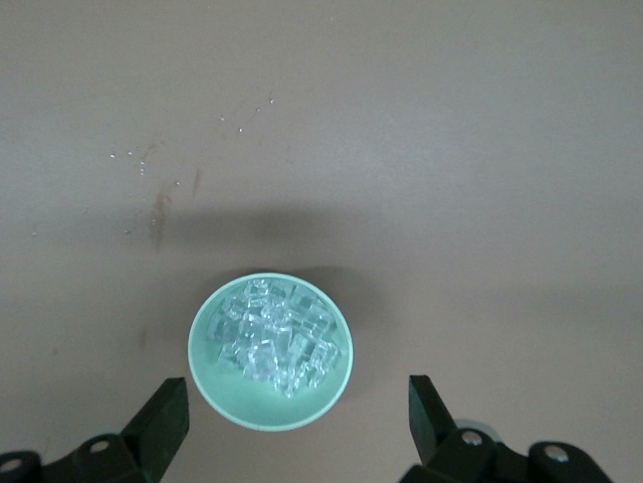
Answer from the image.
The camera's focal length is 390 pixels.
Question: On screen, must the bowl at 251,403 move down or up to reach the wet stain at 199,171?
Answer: Up.

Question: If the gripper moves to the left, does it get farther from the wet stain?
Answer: No.

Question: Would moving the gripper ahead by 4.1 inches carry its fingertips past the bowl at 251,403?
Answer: No.

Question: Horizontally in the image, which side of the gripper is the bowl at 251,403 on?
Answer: Left.

